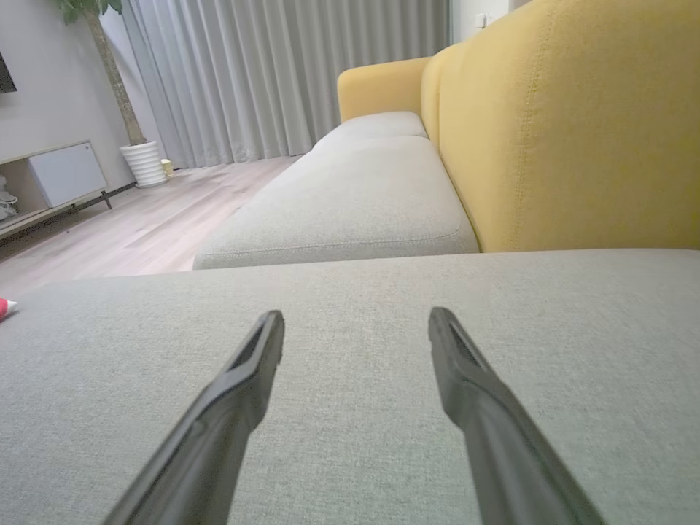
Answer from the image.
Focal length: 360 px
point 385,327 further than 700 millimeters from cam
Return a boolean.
False
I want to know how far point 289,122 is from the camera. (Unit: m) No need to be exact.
3.80 meters
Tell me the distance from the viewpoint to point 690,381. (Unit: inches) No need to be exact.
9 inches
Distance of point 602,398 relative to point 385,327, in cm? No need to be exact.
17 centimeters
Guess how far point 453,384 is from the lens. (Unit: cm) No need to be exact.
8 centimeters
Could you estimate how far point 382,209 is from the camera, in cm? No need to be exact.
71 centimeters
